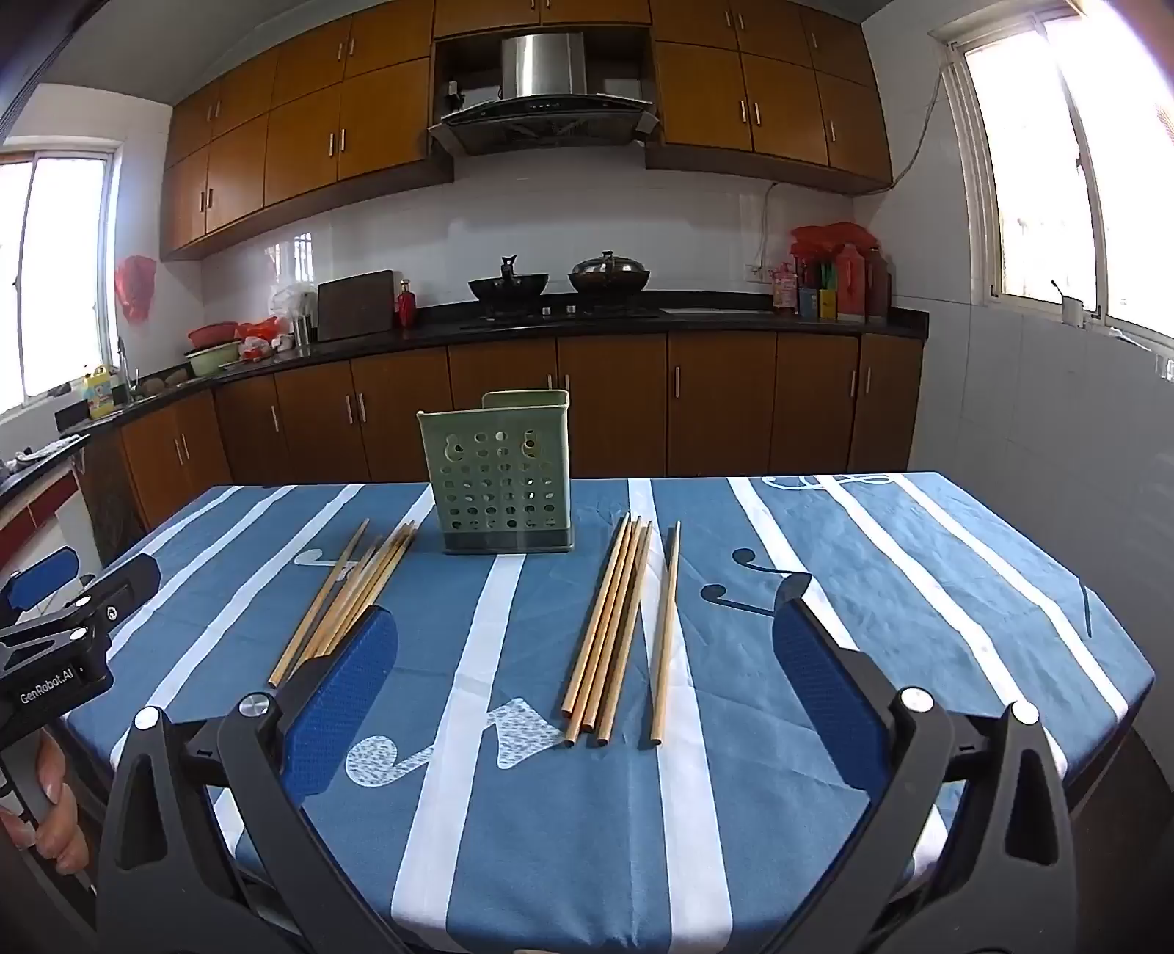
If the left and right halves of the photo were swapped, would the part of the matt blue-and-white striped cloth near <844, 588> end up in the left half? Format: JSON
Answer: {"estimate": "yes"}
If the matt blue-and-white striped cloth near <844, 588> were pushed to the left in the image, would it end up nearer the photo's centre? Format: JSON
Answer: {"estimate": "yes"}
